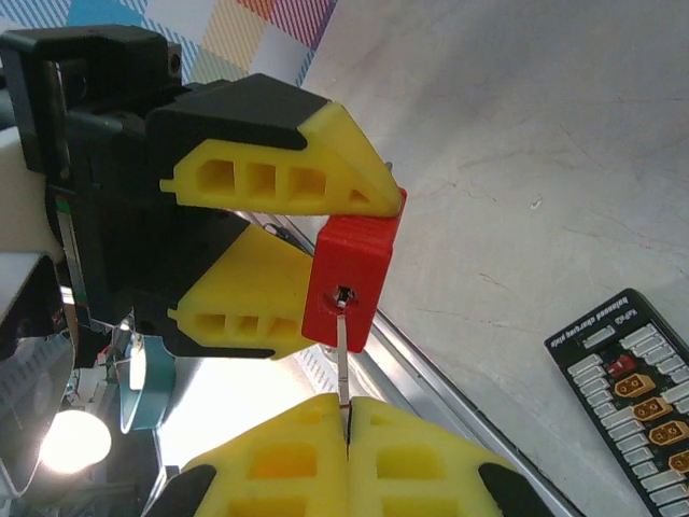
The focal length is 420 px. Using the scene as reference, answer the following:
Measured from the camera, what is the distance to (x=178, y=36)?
0.661 m

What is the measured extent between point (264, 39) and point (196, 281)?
69.9 centimetres

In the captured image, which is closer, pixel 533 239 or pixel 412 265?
pixel 533 239

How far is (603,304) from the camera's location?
10.59 inches

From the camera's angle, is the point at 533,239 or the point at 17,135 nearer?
the point at 17,135

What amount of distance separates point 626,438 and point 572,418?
0.041m

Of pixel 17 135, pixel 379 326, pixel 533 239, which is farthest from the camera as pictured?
pixel 379 326

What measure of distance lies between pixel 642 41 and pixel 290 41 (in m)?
0.580

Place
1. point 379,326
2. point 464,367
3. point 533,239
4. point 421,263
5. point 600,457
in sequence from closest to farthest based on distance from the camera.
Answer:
1. point 600,457
2. point 533,239
3. point 464,367
4. point 421,263
5. point 379,326

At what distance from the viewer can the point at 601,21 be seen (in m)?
0.331

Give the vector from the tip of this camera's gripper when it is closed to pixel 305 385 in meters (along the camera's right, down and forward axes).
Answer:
(-0.044, 0.121, 0.436)

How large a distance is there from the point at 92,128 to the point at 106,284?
4.8cm

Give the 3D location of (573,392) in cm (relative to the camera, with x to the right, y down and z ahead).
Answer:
(16.1, 9.1, 28.8)

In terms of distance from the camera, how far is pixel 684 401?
9.00 inches

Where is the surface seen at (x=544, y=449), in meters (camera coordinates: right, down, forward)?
(0.144, 0.133, 0.294)

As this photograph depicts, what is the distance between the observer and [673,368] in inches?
9.27

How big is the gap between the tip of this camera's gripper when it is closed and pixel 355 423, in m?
0.017

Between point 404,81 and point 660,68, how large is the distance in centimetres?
27.4

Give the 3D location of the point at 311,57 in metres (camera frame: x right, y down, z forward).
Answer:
(-0.051, -0.368, 0.766)

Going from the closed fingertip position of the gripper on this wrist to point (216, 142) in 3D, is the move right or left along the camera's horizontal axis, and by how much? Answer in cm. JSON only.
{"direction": "left", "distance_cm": 3.2}

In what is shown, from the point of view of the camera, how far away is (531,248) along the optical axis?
335mm

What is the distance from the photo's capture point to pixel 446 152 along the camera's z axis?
430 mm

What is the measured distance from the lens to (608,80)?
31.6 centimetres

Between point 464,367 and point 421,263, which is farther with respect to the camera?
point 421,263

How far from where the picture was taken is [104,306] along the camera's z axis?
13.4cm

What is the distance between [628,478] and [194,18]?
76.9 cm

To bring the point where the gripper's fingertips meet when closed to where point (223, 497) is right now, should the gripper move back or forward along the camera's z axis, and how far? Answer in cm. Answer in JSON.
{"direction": "back", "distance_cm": 3.6}
